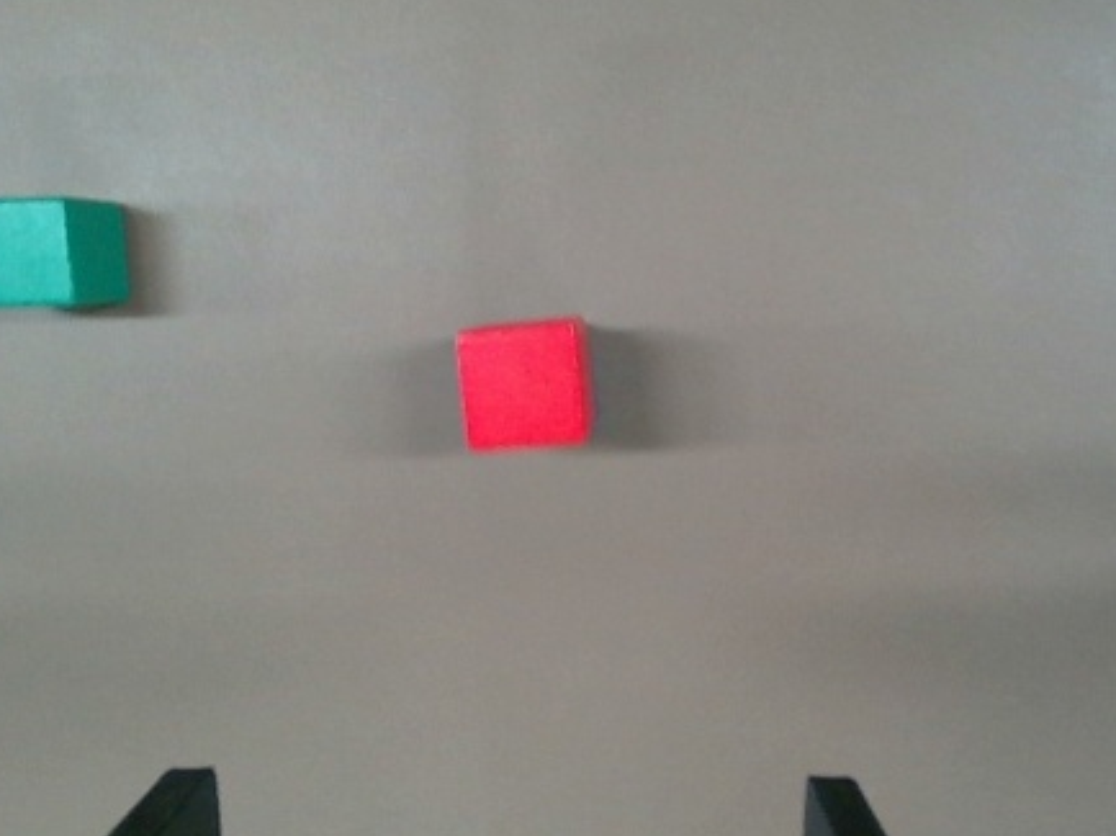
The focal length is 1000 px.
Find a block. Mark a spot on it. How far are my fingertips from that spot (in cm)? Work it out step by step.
Where the fingertips would meet: at (521, 801), depth ≈ 16.4 cm
Block: at (42, 253), depth ≈ 45.4 cm
Forward = object depth − fingertip depth = 45.4 − 16.4 = 29.0 cm
Right of the fingertips ≈ -23.9 cm
Down from the fingertips ≈ -14.5 cm
Straight-line distance = √(forward² + right² + down²) = √(29.0² + (-23.9)² + (-14.5)²) = 40.3 cm
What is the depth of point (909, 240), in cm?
47.1
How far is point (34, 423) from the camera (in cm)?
52.0
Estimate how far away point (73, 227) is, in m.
0.46
